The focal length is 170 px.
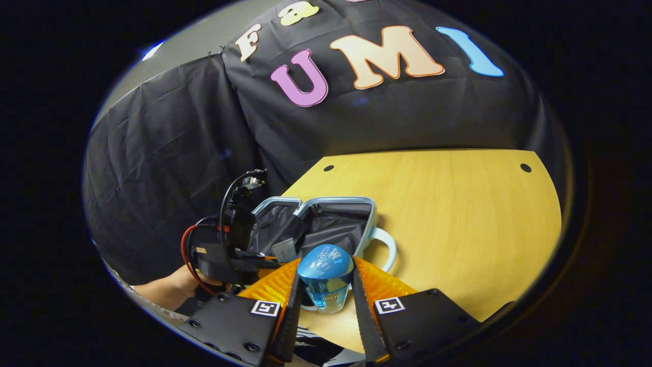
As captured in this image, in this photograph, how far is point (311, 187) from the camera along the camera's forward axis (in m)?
0.774

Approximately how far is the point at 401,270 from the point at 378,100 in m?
0.683

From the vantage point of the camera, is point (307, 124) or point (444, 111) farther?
point (307, 124)

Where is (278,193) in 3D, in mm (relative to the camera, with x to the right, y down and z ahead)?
(-352, 49, 1178)

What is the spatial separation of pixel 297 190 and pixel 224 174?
0.537 metres

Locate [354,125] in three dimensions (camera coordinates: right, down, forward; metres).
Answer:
(0.134, -0.334, 0.711)

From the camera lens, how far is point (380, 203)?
501 mm

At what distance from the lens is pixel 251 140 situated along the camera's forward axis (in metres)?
1.005

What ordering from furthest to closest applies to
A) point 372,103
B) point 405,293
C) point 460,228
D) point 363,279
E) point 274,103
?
point 274,103 → point 372,103 → point 460,228 → point 363,279 → point 405,293

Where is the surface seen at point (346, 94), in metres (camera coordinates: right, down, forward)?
(0.090, -0.469, 0.609)

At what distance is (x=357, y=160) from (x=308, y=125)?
13.42 inches

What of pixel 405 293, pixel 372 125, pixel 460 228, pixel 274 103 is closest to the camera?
pixel 405 293

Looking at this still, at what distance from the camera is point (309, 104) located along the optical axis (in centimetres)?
71.8

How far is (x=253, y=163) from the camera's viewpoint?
1035 millimetres

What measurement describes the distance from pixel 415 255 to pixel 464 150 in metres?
0.583

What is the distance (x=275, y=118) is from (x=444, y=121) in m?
0.897

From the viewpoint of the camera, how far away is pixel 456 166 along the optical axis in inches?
18.33

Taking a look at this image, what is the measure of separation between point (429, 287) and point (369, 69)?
2.686 feet

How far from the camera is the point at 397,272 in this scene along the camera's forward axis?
0.292 meters

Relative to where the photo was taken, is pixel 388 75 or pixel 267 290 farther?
pixel 388 75

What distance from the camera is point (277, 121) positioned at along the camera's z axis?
883mm

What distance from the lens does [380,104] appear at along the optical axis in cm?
57.9

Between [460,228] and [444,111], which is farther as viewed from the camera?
[444,111]
